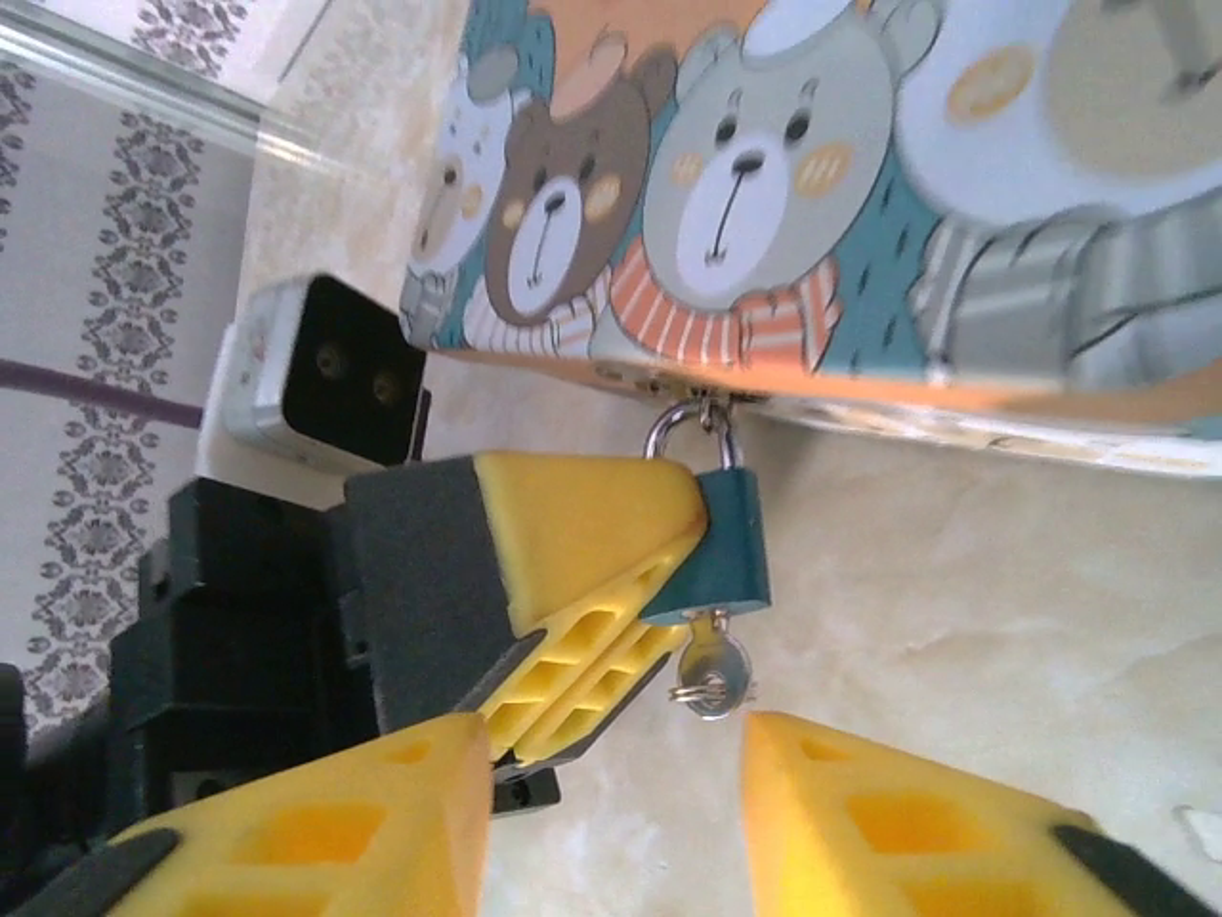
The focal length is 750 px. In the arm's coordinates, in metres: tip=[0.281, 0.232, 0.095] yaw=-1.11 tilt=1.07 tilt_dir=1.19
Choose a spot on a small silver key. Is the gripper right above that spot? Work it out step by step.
Small silver key: at (711, 673)
Going straight down, the gripper lands at: (950, 716)
Offset right in the image ≈ -0.013 m
Offset up in the image ≈ 0.009 m
Image right, in the arm's axes = (cos(yaw), sin(yaw)) = (cos(-1.11), sin(-1.11)) = (0.445, -0.896)
Image up, in the arm's axes = (-sin(yaw), cos(yaw)) = (0.896, 0.445)
Move = offset right × image right + offset up × image up = -0.013 × (0.445, -0.896) + 0.009 × (0.896, 0.445) = (0.002, 0.016) m
New position = tip + move = (0.281, 0.232) + (0.002, 0.016) = (0.283, 0.248) m
Length of the move = √(0.002² + 0.016²) = 0.016 m
Lined up (within 0.02 m)? 0.016 < 0.02, so yes
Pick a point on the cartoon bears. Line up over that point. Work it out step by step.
Cartoon bears: at (736, 182)
Going straight down, the gripper lands at: (950, 716)
Offset right in the image ≈ 0.015 m (measured in the arm's xy plane; from this camera angle, the point appears left of the landing spot)
Offset up in the image ≈ 0.078 m
Image right, in the arm's axes = (cos(yaw), sin(yaw)) = (cos(-1.11), sin(-1.11)) = (0.445, -0.896)
Image up, in the arm's axes = (-sin(yaw), cos(yaw)) = (0.896, 0.445)
Move = offset right × image right + offset up × image up = 0.015 × (0.445, -0.896) + 0.078 × (0.896, 0.445) = (0.077, 0.021) m
New position = tip + move = (0.281, 0.232) + (0.077, 0.021) = (0.358, 0.253) m
Length of the move = √(0.077² + 0.021²) = 0.080 m
Already lined up (within 0.02 m)? 0.080 ≥ 0.02, so no
